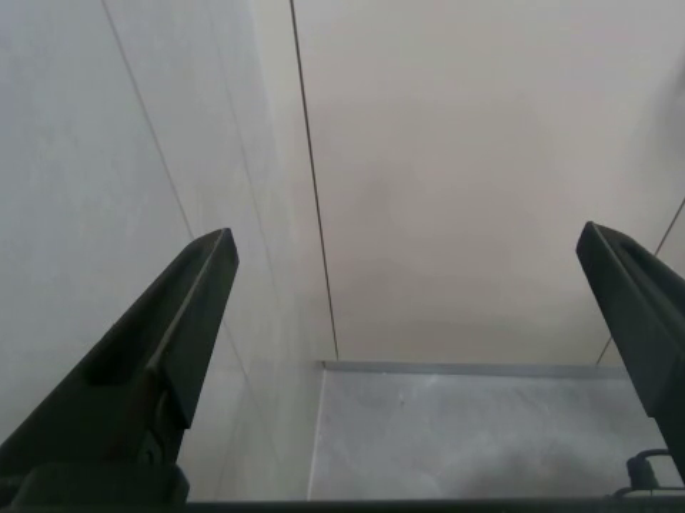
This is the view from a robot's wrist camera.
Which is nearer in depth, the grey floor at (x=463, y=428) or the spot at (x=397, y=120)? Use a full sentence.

Between the grey floor at (x=463, y=428) and the spot at (x=397, y=120), the one more in the foreground is the spot at (x=397, y=120).

